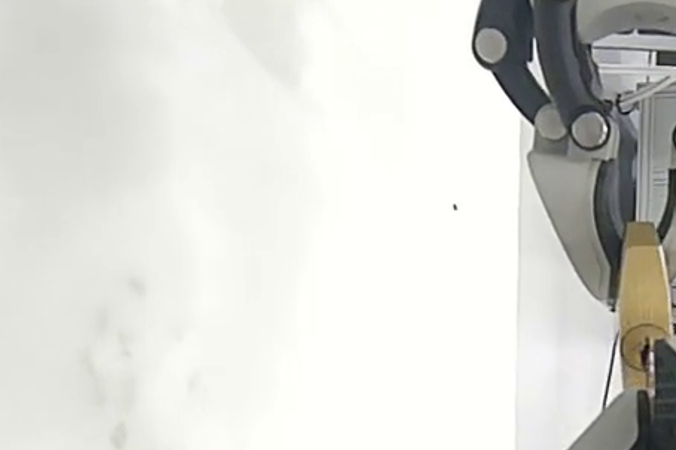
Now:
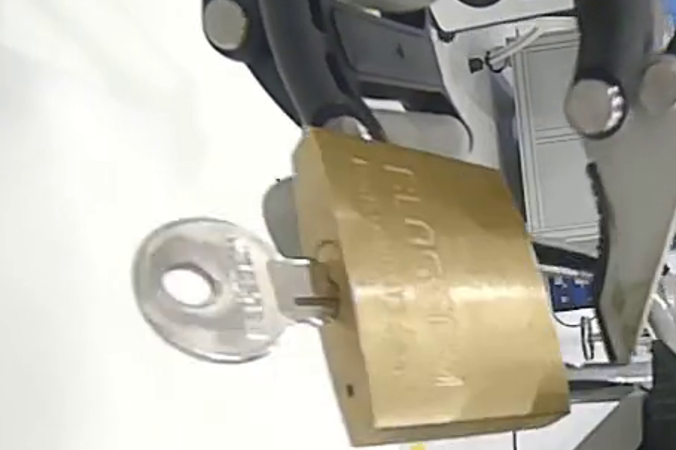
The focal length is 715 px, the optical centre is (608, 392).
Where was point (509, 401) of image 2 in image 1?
moved
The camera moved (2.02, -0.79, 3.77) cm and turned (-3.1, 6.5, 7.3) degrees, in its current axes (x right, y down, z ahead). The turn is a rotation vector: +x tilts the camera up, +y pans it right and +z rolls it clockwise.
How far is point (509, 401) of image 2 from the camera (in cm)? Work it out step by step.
In image 1: it moved, so can't triangulate
Estimated depth ≈ 11.7 cm
